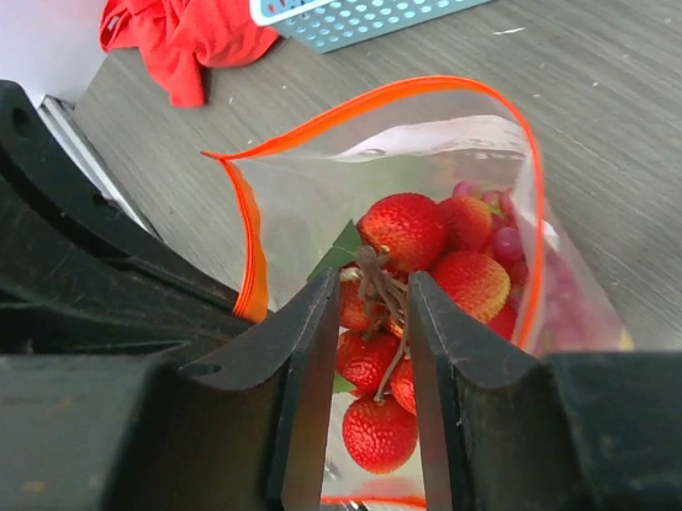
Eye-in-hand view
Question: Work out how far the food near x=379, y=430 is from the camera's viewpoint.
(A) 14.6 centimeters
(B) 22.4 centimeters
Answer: B

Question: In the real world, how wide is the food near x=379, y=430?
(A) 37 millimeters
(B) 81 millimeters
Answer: A

